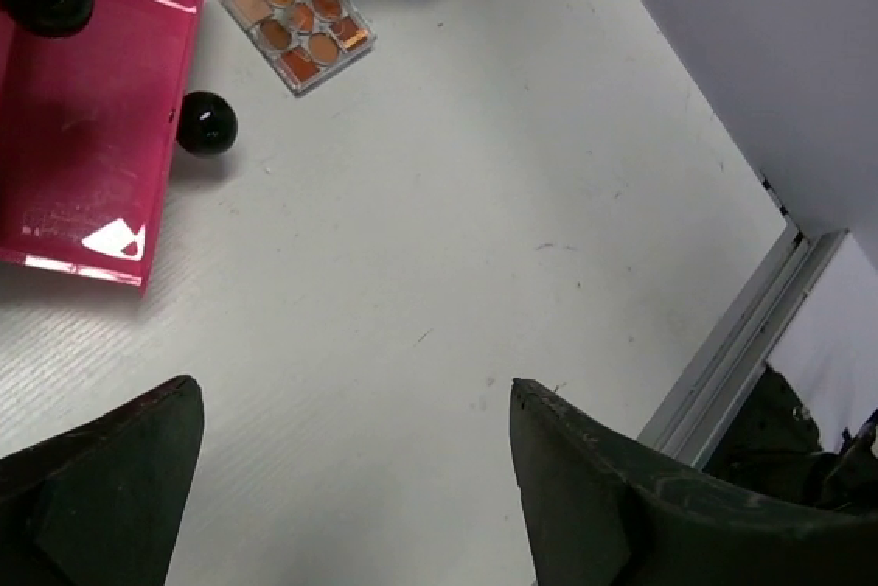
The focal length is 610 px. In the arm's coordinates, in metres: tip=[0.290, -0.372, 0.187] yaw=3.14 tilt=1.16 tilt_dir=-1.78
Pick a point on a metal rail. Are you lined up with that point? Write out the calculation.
Metal rail: pixel (700, 412)
Spot straight below the gripper: (216, 428)
Error right in the image ≈ 0.347 m
Error up in the image ≈ 0.021 m
Image right, in the arm's axes = (cos(yaw), sin(yaw)) = (cos(3.14), sin(3.14)) = (-1.000, 0.002)
Image up, in the arm's axes = (-sin(yaw), cos(yaw)) = (-0.002, -1.000)
Move = error right × image right + error up × image up = 0.347 × (-1.000, 0.002) + 0.021 × (-0.002, -1.000) = (-0.347, -0.020) m
Target = tip + move = (0.290, -0.372) + (-0.347, -0.020) = (-0.057, -0.392) m
Distance to move = √((-0.347)² + (-0.020)²) = 0.348 m
Lined up (within 0.02 m)? 0.348 ≥ 0.02, so no
